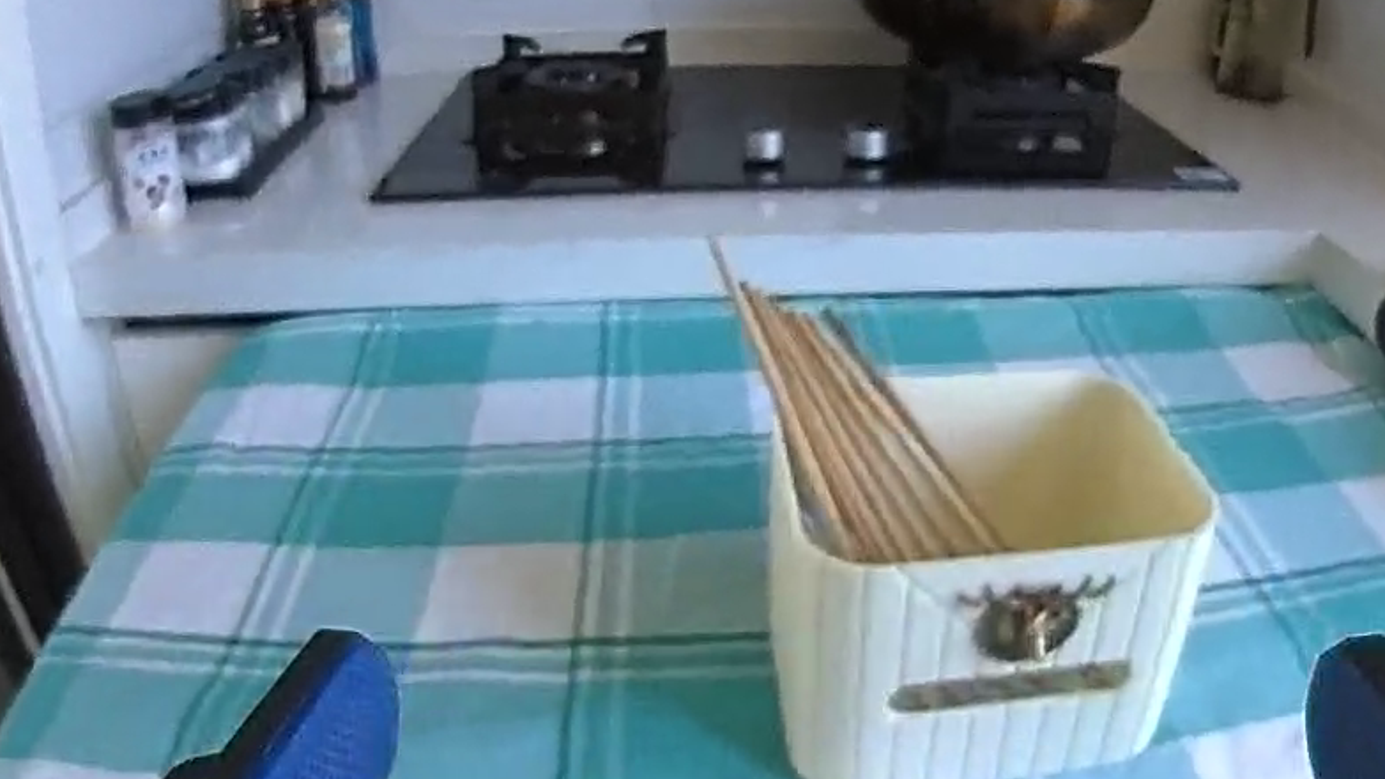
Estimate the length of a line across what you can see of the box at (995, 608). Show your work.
True size ≈ 17.3 cm
Edge pixels: (982, 374), (1006, 777)
Size in pixels = √((1006 − 982)² + (777 − 374)²) = 404 px
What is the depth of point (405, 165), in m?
0.888
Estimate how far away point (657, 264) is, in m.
0.781
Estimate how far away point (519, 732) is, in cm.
43.0
